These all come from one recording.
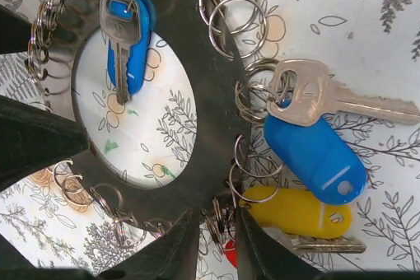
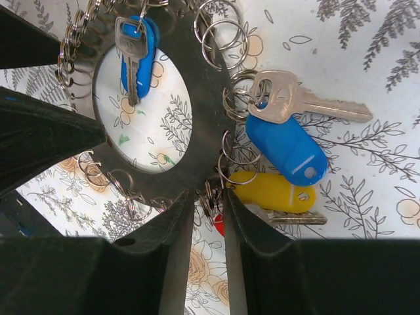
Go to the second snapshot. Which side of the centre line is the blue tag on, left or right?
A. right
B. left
A

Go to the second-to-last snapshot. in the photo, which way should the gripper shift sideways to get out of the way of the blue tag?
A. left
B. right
A

